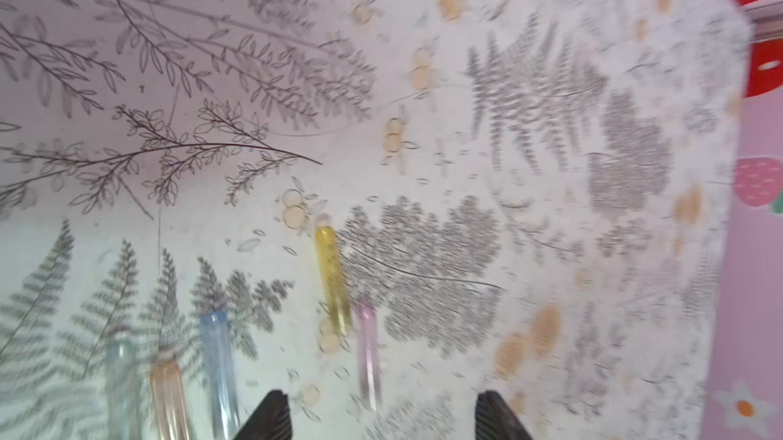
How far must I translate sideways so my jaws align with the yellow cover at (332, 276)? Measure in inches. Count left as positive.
1
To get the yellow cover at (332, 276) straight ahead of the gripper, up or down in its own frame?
down
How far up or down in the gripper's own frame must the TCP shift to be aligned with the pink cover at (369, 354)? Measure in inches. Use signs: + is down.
3
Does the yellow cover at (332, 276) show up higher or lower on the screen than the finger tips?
Higher.
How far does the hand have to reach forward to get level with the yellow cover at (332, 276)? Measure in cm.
8
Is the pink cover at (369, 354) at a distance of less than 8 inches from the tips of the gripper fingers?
Yes.
